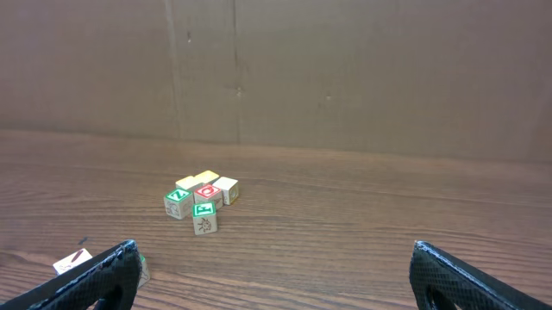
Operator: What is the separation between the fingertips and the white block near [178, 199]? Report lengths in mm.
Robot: 331
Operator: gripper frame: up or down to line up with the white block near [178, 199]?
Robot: down
